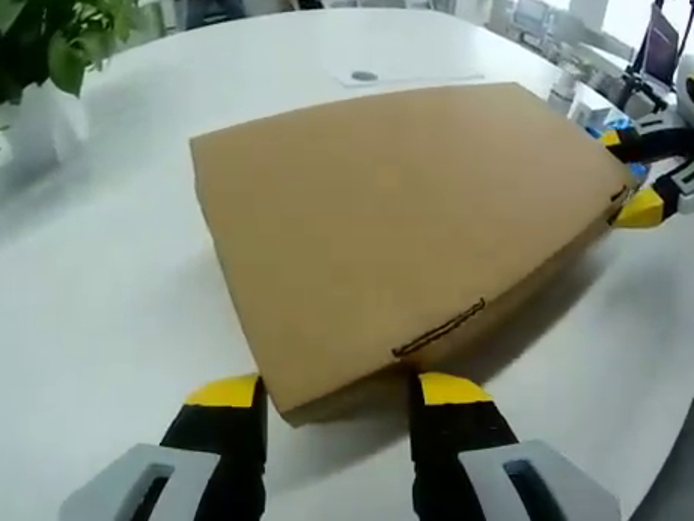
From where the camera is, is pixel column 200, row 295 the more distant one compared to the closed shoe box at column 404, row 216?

Yes.

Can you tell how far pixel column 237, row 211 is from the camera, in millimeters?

125 millimeters.

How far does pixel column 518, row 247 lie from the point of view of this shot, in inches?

4.8 inches.

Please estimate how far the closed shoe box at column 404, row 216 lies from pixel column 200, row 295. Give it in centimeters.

15.1 centimeters.

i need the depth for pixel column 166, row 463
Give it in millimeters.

52 millimeters.

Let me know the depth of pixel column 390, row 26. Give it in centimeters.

64.9 centimeters.

